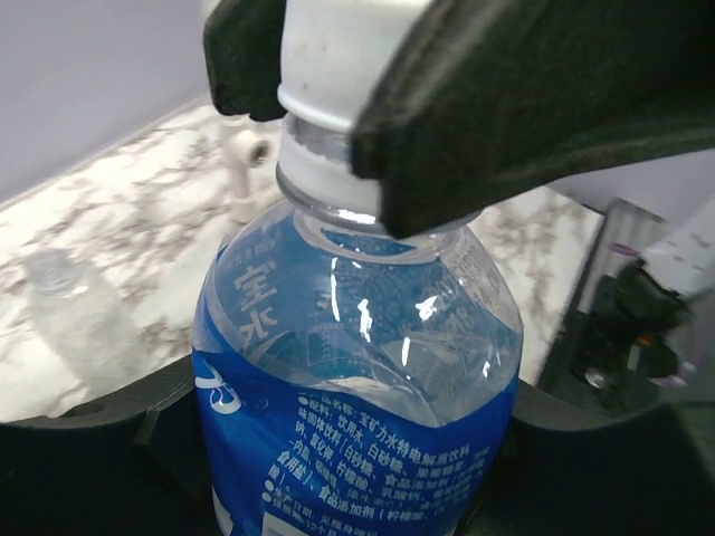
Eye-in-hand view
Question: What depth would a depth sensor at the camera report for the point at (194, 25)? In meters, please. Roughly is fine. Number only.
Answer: 0.72

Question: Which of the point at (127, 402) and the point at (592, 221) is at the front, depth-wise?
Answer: point at (127, 402)

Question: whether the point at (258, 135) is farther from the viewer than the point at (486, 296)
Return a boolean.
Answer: True

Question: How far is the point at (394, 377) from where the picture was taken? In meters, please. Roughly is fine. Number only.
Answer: 0.06

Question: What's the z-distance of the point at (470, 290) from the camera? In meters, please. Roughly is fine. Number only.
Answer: 0.08

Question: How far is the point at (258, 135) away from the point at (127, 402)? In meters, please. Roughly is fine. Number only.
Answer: 0.47

